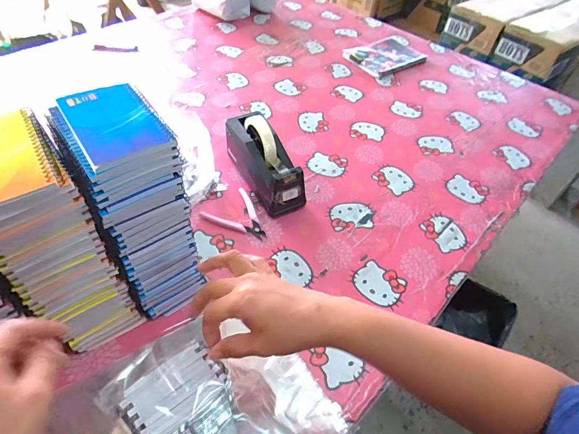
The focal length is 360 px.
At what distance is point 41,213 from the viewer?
33.9 cm

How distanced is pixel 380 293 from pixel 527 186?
0.438 m

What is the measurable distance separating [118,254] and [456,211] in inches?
23.86

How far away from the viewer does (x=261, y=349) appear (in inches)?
11.68

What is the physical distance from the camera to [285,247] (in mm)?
635

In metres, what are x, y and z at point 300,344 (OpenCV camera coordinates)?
(0.009, 0.102, 0.293)

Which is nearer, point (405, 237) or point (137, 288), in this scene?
point (137, 288)

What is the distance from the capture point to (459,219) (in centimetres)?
70.4

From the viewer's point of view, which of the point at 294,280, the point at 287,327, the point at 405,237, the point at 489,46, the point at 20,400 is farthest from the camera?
the point at 489,46

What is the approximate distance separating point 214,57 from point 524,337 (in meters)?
1.619

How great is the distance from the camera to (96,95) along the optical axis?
40.7 centimetres

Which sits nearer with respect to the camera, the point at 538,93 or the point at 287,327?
the point at 287,327

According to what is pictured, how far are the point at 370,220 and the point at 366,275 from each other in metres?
0.121

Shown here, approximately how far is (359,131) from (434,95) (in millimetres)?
293

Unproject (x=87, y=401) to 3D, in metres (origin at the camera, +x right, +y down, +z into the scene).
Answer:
(-0.260, 0.237, 0.468)

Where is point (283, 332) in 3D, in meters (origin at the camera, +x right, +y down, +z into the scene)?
(-0.005, 0.092, 0.291)

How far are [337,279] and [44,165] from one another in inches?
16.97

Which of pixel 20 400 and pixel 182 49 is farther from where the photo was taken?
pixel 182 49

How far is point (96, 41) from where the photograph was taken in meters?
1.072

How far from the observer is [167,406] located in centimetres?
33.9

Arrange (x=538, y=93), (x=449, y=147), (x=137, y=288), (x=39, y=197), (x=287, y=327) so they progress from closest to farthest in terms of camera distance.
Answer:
(x=287, y=327)
(x=39, y=197)
(x=137, y=288)
(x=449, y=147)
(x=538, y=93)

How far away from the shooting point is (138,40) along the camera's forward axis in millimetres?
1092

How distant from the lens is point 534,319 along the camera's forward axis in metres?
1.559
